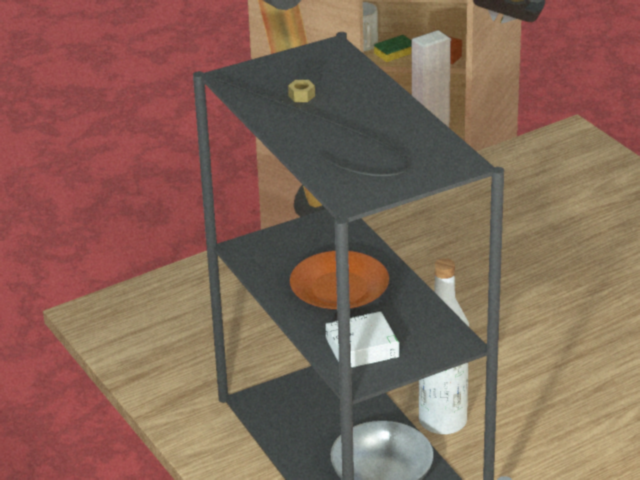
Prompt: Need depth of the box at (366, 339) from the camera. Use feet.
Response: 8.4 feet, roughly.

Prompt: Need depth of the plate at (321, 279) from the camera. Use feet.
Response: Maybe 8.9 feet.

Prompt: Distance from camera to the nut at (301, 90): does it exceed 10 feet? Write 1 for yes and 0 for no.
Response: 0

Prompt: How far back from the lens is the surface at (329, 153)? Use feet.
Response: It's 8.0 feet away.

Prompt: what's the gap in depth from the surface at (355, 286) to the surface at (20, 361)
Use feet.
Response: The surface at (20, 361) is 5.9 feet farther back.

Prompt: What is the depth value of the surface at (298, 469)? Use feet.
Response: I'd estimate 9.2 feet.

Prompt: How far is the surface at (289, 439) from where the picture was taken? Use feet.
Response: 9.4 feet, roughly.

